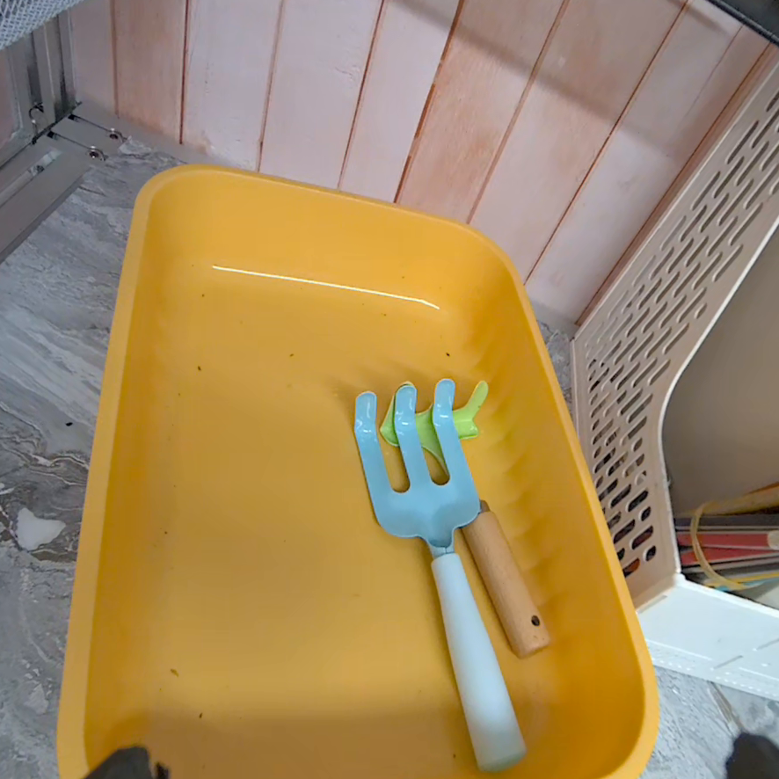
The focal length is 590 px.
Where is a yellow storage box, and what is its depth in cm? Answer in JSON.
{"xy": [250, 529], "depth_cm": 31.9}
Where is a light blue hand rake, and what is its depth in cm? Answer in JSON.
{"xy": [439, 494], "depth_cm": 35.6}
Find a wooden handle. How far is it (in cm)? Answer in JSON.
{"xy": [509, 586], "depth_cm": 33.4}
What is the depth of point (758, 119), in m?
0.35
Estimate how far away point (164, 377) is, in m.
0.35
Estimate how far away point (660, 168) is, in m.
0.47
